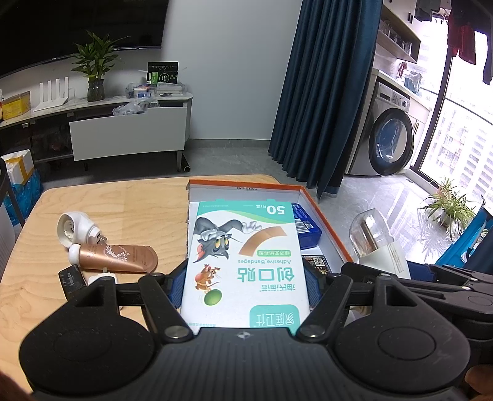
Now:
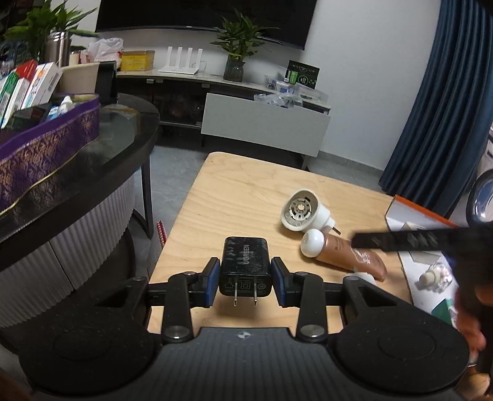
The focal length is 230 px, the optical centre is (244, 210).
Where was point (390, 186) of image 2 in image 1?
[278, 154]
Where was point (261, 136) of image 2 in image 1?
[126, 146]
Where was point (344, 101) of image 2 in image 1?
[212, 85]
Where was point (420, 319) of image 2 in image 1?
on the gripper
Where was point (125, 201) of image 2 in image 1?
[0, 250]
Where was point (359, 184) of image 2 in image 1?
[245, 161]
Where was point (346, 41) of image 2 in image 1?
[205, 27]
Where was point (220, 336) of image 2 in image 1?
on the gripper
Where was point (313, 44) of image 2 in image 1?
[170, 40]
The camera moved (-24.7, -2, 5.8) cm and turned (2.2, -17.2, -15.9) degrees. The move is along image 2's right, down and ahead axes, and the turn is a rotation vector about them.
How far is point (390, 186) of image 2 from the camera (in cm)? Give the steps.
In image 1: (278, 154)
Lens distortion: too large to triangulate
Depth by eye ≈ 143.4 cm
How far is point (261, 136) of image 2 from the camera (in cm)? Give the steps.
In image 1: (126, 146)
Lens distortion: too large to triangulate
Depth by eye ≈ 107.5 cm
